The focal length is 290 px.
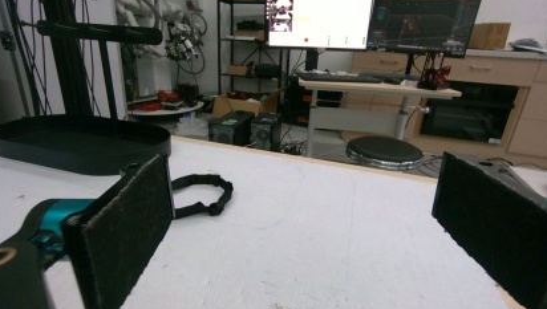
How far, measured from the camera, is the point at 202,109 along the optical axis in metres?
3.505

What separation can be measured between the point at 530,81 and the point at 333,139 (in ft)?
5.020

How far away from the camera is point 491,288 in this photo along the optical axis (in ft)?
0.789

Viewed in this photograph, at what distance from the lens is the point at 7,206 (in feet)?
1.030

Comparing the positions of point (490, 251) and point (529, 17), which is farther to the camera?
point (529, 17)

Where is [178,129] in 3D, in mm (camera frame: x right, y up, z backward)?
(-919, 245, -2789)

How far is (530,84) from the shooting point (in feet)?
7.078

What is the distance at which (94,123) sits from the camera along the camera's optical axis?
0.551 m

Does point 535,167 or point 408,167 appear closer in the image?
point 408,167

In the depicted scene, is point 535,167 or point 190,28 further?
point 190,28

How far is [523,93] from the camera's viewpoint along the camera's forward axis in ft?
7.208

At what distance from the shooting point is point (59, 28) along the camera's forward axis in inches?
18.18

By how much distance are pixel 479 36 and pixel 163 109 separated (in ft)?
9.372

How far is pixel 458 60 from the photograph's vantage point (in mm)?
2238

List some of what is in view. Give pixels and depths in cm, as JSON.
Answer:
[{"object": "strap", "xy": [203, 194], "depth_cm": 36.2}]

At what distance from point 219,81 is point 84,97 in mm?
2113

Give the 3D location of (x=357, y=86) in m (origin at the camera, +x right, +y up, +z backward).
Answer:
(0.420, 0.338, -1.438)

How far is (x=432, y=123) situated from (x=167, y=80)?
2.742m
